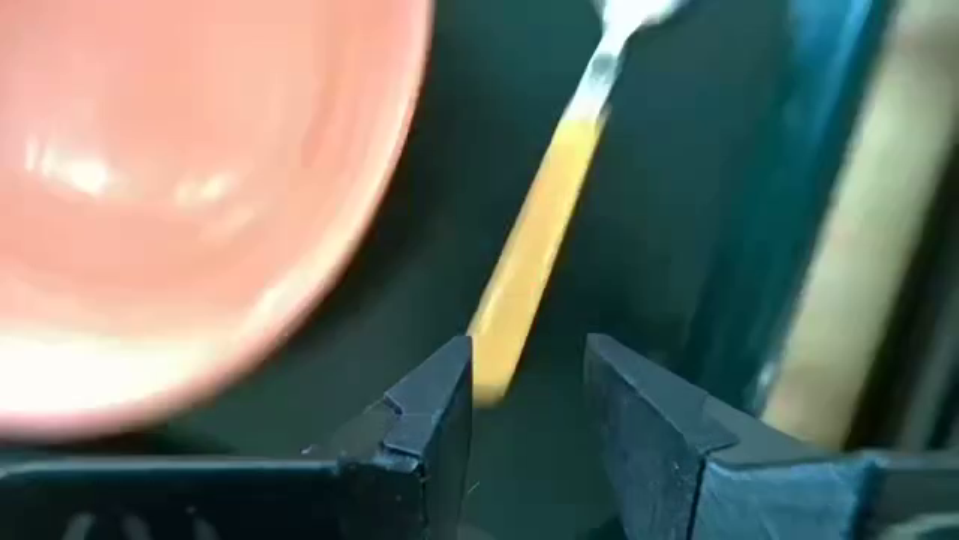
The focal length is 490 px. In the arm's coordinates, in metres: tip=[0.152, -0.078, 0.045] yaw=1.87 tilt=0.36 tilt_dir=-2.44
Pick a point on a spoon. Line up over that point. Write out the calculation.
Spoon: at (507, 308)
Where the gripper would land: (544, 321)
Gap right in the picture ~ -0.012 m
Gap up in the picture ~ 0.005 m
Picture right, in the arm's axes = (cos(yaw), sin(yaw)) = (cos(1.87), sin(1.87)) = (-0.295, 0.956)
Picture up, in the arm's axes = (-sin(yaw), cos(yaw)) = (-0.956, -0.295)
Move = gap right * picture right + gap up * picture up = -0.012 * (-0.295, 0.956) + 0.005 * (-0.956, -0.295) = (-0.001, -0.013) m
Goal = tip + move = (0.152, -0.078) + (-0.001, -0.013) = (0.151, -0.091) m
Distance to move = sqrt((-0.001)**2 + (-0.013)**2) = 0.013 m
Lined up before moving (within 0.02 m)? 0.013 < 0.02, so yes
